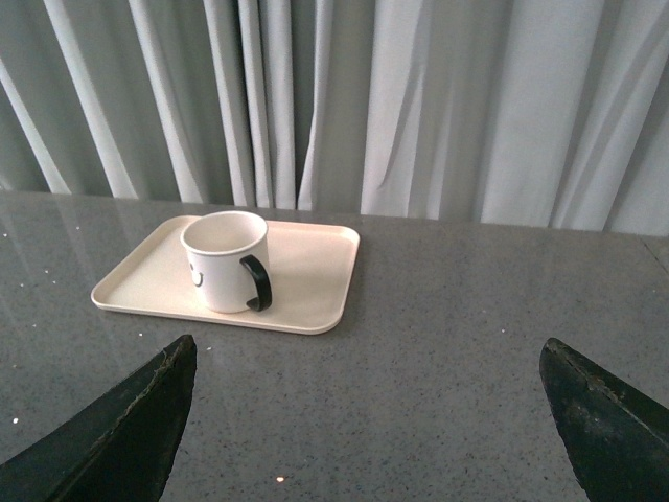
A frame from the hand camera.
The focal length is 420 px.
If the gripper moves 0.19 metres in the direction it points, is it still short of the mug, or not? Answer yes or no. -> Yes.
